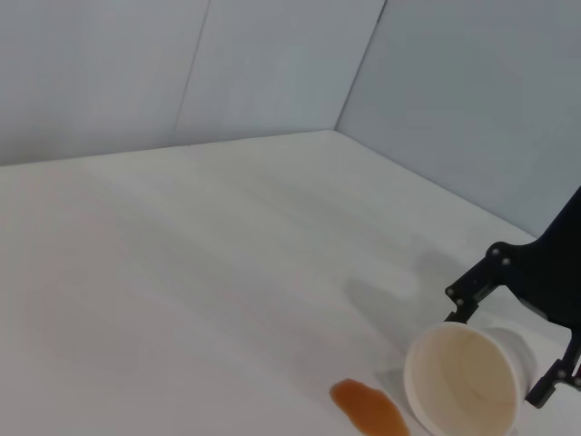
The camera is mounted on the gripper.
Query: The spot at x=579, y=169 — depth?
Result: Around 74.4 cm
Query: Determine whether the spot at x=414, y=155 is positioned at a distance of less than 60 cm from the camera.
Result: No
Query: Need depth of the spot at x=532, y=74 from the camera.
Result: Around 74.7 cm
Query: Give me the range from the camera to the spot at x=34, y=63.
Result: Around 42.9 cm
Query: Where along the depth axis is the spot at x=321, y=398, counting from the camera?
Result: Around 33.6 cm
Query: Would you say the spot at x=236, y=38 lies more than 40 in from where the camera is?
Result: No
